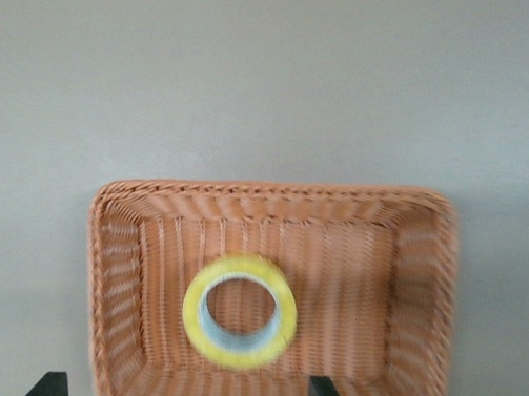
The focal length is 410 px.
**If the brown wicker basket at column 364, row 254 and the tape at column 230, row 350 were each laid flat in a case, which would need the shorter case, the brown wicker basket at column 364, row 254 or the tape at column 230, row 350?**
the tape

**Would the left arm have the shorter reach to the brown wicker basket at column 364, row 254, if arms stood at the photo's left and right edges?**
no

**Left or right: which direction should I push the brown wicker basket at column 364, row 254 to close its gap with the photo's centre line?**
left

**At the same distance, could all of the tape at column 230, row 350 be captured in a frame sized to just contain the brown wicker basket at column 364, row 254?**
yes

